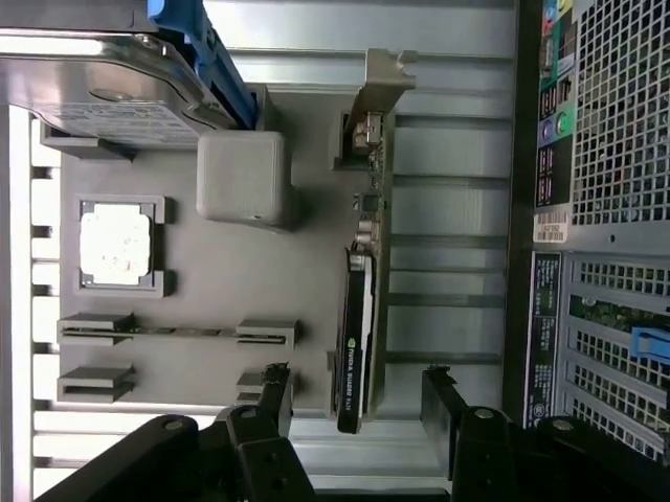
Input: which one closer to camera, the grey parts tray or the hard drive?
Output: Checking the grey parts tray against the hard drive, the one with less depth is the hard drive.
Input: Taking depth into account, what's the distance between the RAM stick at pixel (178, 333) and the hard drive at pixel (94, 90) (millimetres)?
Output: The segment joining the RAM stick and the hard drive has a length of 150 mm.
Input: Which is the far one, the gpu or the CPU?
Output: Looking at the gpu and the CPU, the one further back is the CPU.
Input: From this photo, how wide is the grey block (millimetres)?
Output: The estimated width of the grey block is 29 mm.
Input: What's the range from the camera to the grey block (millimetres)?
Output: The grey block lies at roughly 130 mm from the camera.
